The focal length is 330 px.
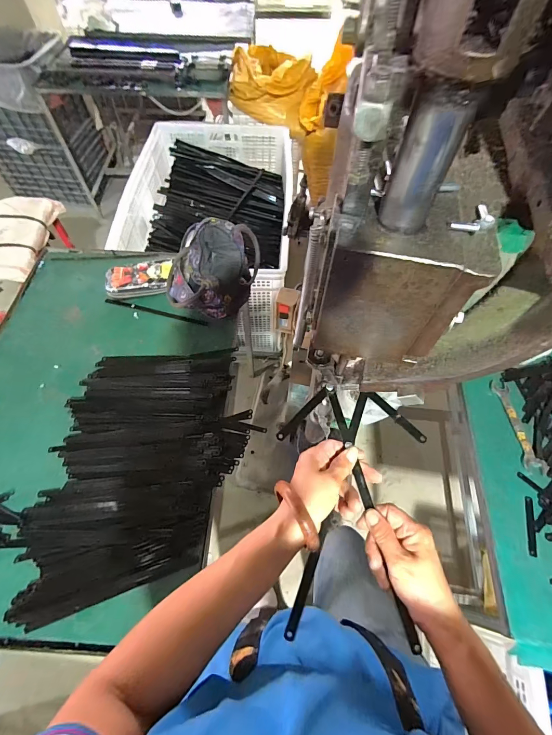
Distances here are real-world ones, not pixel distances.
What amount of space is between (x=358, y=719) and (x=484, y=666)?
0.421 ft

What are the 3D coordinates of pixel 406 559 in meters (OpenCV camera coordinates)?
(0.135, 0.199, 0.340)

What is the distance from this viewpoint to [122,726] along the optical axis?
0.275 meters

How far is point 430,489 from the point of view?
57.24 inches

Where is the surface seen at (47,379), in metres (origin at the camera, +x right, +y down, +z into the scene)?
(-0.575, 0.029, 0.827)

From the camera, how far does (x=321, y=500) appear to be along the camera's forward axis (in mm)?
358

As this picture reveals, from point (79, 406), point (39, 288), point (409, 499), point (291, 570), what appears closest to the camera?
point (79, 406)

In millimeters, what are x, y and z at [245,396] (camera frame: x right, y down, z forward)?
(-154, 146, 1669)

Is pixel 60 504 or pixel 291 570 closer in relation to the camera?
pixel 60 504

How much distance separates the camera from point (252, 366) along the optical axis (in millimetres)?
1664

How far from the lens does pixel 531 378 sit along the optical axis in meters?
0.756

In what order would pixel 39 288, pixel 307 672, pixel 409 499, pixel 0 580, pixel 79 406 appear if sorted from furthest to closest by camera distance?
pixel 409 499 → pixel 39 288 → pixel 79 406 → pixel 0 580 → pixel 307 672

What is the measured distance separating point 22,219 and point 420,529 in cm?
173.4

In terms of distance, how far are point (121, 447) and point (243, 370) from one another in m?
0.975

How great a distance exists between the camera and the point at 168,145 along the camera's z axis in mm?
1732

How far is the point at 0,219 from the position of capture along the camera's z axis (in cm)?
131.2

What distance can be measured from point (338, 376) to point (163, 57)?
2.505 metres

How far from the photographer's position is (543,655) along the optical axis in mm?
510

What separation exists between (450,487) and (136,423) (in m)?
1.357

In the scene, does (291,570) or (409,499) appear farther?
(409,499)

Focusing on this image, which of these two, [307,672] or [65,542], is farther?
[65,542]

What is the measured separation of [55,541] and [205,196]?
1692 millimetres

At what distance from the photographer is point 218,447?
72.1 cm
